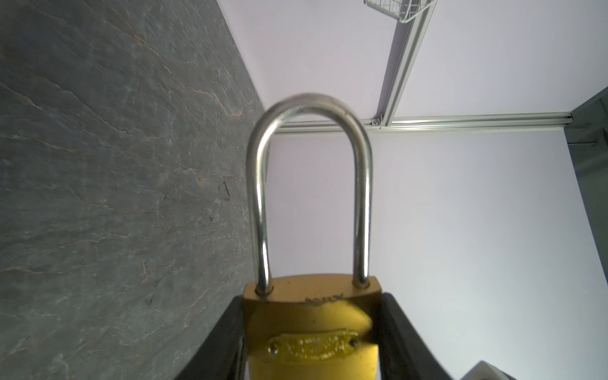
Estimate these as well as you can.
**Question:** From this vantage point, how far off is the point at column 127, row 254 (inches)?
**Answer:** 8.7

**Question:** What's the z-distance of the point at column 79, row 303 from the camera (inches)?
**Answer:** 7.1

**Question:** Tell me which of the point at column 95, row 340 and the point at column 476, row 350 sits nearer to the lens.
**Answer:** point at column 95, row 340

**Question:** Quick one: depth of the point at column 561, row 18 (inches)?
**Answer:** 16.6

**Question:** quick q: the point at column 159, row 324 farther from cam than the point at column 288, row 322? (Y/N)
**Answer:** Y

